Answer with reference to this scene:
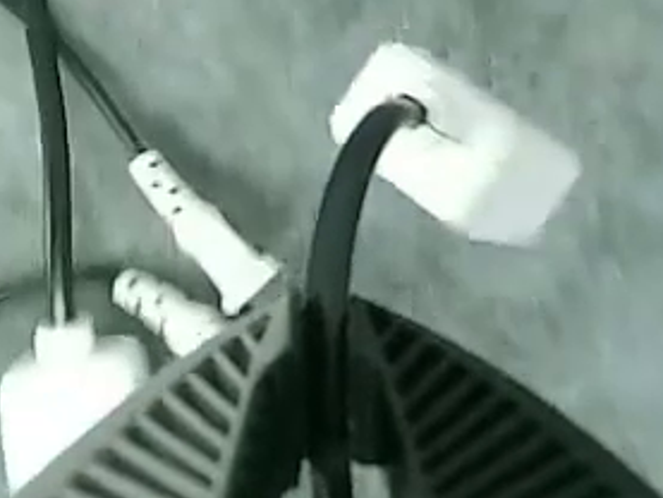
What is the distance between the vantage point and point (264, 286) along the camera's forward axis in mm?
228

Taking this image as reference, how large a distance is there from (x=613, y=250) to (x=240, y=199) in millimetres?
81

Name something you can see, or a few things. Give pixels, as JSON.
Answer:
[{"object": "thin black cable", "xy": [343, 216]}]

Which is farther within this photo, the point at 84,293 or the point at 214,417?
the point at 84,293

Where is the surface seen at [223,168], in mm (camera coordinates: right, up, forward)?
(-23, 17, 232)

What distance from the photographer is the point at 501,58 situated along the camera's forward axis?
0.223 meters

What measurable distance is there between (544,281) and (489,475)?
142mm

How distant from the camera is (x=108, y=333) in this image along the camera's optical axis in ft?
0.782

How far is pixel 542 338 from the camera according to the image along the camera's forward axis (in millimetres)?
237

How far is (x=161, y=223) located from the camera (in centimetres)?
23.4

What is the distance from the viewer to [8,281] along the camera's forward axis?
23.9cm

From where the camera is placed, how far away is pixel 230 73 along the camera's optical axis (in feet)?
0.748

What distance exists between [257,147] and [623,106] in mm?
78

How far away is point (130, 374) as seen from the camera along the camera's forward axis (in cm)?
22.3

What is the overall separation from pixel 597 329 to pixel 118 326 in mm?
103

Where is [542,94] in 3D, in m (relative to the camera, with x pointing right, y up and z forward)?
(0.044, 0.032, 0.225)

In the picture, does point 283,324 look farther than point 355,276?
No
